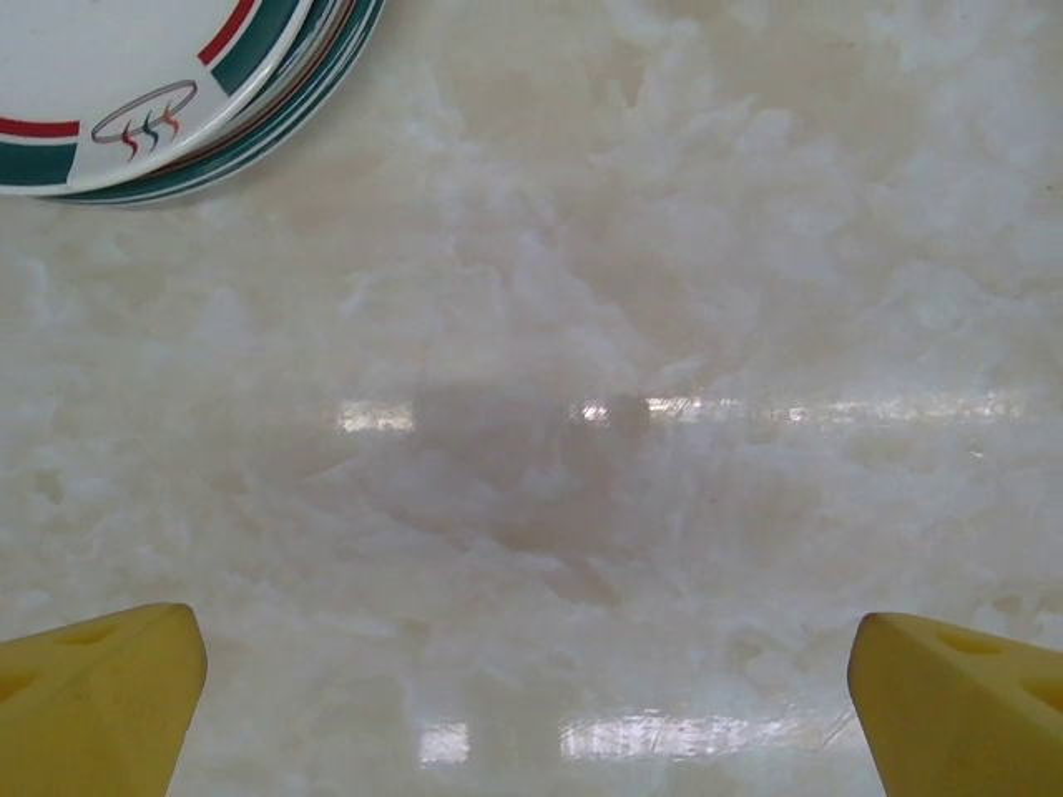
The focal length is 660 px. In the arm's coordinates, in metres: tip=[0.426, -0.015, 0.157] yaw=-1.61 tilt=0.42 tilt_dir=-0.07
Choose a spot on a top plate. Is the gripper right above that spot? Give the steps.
Top plate: at (117, 87)
Going straight down, the gripper lands at: (520, 483)
Error right in the image ≈ -0.125 m
Error up in the image ≈ 0.128 m
Image right, in the arm's axes = (cos(yaw), sin(yaw)) = (cos(-1.61), sin(-1.61)) = (-0.039, -0.999)
Image up, in the arm's axes = (-sin(yaw), cos(yaw)) = (0.999, -0.039)
Move = error right × image right + error up × image up = -0.125 × (-0.039, -0.999) + 0.128 × (0.999, -0.039) = (0.133, 0.120) m
Target = tip + move = (0.426, -0.015) + (0.133, 0.120) = (0.559, 0.105) m
Distance to move = √(0.133² + 0.120²) = 0.179 m
Lined up (within 0.02 m)? 0.179 ≥ 0.02, so no
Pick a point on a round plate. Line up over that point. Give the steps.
Round plate: at (241, 148)
Going straight down, the gripper lands at: (520, 483)
Error right in the image ≈ -0.086 m
Error up in the image ≈ 0.110 m
Image right, in the arm's axes = (cos(yaw), sin(yaw)) = (cos(-1.61), sin(-1.61)) = (-0.039, -0.999)
Image up, in the arm's axes = (-sin(yaw), cos(yaw)) = (0.999, -0.039)
Move = error right × image right + error up × image up = -0.086 × (-0.039, -0.999) + 0.110 × (0.999, -0.039) = (0.113, 0.082) m
Target = tip + move = (0.426, -0.015) + (0.113, 0.082) = (0.539, 0.067) m
Distance to move = √(0.113² + 0.082²) = 0.140 m
Already lined up (within 0.02 m)? 0.140 ≥ 0.02, so no
